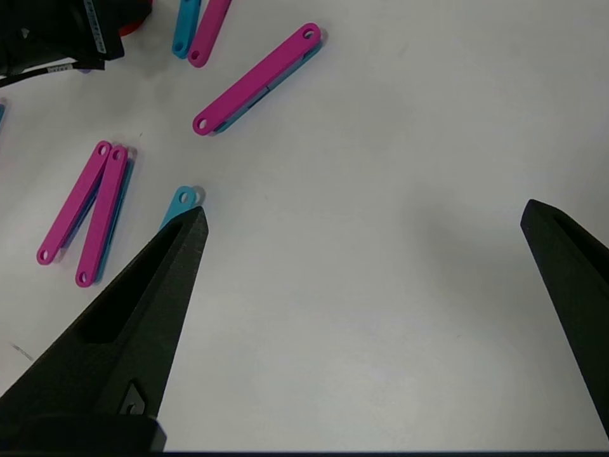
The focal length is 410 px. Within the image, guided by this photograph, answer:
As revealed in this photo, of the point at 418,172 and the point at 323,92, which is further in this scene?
the point at 323,92

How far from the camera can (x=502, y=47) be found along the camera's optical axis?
0.276m

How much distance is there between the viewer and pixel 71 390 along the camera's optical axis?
0.070 metres

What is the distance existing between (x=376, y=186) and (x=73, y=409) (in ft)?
0.819

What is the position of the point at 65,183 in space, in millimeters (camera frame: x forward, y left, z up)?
(423, 234, 45)

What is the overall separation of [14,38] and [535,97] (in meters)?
0.352

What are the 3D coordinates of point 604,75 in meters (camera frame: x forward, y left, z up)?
(0.247, -0.190, 0.096)

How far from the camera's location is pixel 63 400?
0.069 m

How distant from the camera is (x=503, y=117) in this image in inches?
10.51

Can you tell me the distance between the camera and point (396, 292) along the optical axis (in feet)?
0.896

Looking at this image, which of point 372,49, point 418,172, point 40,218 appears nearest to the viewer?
point 418,172

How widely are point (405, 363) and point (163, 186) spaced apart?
0.251m

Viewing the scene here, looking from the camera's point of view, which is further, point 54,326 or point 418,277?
point 54,326

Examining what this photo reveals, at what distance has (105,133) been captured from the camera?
413 mm

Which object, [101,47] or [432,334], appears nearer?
[432,334]

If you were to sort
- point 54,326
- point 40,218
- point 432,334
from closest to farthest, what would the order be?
point 432,334, point 54,326, point 40,218

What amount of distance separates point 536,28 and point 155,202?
325 millimetres

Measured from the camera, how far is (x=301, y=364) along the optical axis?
28.9 cm

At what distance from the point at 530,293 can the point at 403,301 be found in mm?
78

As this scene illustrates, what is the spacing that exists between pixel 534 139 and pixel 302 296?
0.188m

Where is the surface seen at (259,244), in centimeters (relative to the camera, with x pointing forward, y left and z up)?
(32.1, 3.4, -1.2)

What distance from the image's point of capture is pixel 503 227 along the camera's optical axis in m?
0.254

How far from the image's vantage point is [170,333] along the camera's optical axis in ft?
0.329
